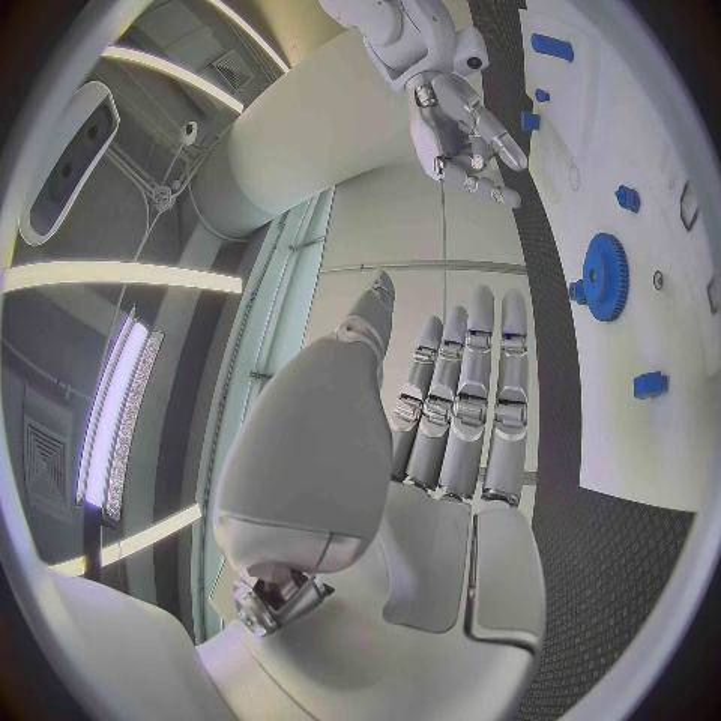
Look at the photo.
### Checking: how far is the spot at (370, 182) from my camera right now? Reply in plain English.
Relative to the camera, the spot at (370, 182) sits at a depth of 1.609 metres.

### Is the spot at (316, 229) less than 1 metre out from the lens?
no

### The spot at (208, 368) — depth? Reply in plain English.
The range from the camera to the spot at (208, 368) is 1.577 metres.

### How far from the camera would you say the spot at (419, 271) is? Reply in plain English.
The spot at (419, 271) appears at a camera distance of 1.223 metres.

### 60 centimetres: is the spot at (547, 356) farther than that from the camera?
no

